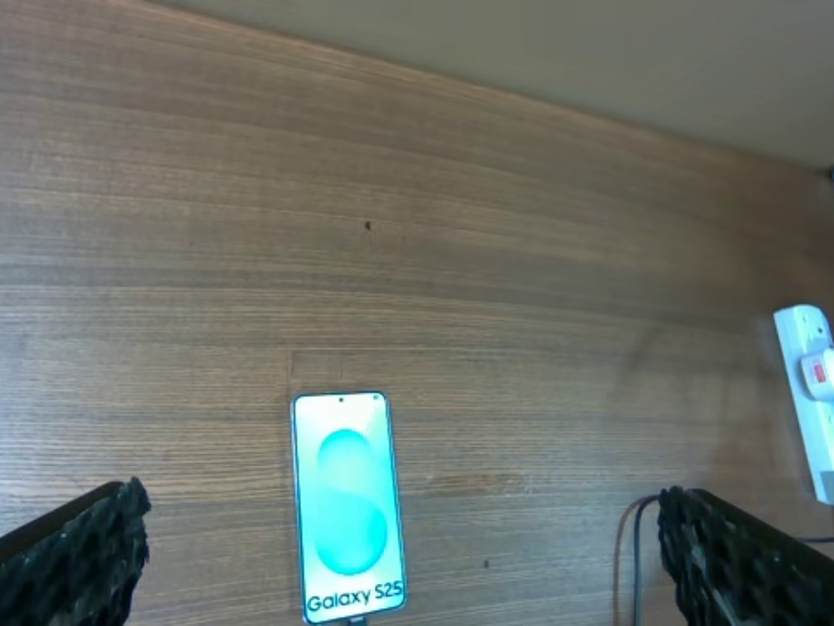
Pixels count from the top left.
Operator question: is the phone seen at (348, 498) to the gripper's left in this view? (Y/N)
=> Y
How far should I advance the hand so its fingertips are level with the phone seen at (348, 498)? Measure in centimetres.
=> Something like 21.5 centimetres.
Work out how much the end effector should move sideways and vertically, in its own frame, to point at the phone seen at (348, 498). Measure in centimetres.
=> It's 4.3 centimetres to the left and 20.6 centimetres down in the gripper's frame.
